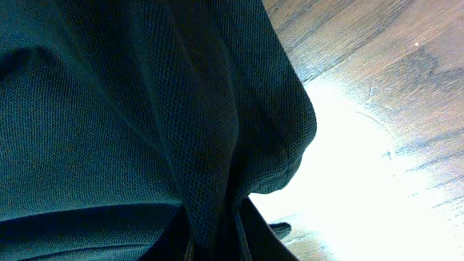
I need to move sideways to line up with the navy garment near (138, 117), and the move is 29 mm left.
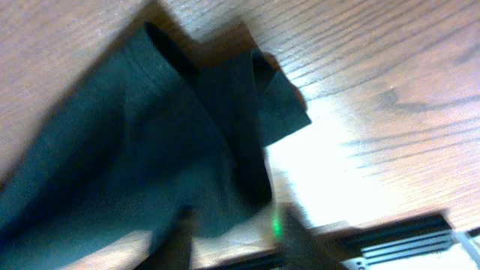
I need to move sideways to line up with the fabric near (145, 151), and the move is 74 mm left.
